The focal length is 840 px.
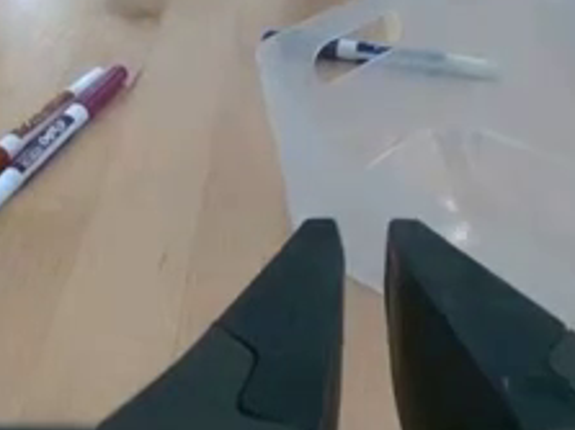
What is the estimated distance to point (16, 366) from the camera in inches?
11.74

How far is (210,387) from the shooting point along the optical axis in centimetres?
6.5

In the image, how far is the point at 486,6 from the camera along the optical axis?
0.36m

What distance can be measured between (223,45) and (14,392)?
273 millimetres

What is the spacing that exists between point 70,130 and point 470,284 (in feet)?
1.18

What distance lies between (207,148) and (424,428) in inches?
12.94

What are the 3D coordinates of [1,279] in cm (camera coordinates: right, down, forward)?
(-11.6, 2.5, 33.6)

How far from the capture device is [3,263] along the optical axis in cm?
34.5

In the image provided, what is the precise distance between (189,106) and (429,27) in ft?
0.45

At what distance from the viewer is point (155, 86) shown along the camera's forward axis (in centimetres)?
46.2

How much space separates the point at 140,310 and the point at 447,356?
0.25 m

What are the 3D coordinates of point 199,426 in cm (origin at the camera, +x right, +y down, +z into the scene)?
(-0.6, 1.5, 5.9)

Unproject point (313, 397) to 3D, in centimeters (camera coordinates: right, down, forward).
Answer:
(0.2, 1.4, 6.5)

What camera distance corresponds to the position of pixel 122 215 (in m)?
0.37

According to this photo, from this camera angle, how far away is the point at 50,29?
1.755ft

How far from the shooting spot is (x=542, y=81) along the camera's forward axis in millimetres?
372

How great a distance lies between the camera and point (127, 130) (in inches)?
16.72

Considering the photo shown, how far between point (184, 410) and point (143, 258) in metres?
0.29
